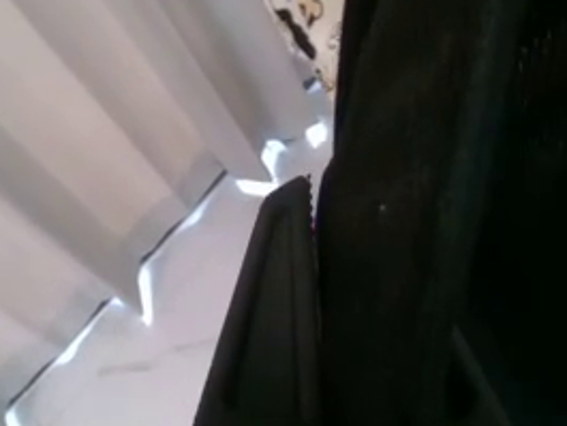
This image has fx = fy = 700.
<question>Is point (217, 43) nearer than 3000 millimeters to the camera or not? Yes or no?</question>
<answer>Yes.</answer>
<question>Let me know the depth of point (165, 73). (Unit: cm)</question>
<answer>137.4 centimeters.</answer>
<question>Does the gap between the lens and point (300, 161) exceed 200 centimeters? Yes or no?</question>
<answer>No.</answer>
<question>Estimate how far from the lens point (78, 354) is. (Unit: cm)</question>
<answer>150.8 centimeters.</answer>
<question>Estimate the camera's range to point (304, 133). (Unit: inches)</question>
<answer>64.1 inches.</answer>
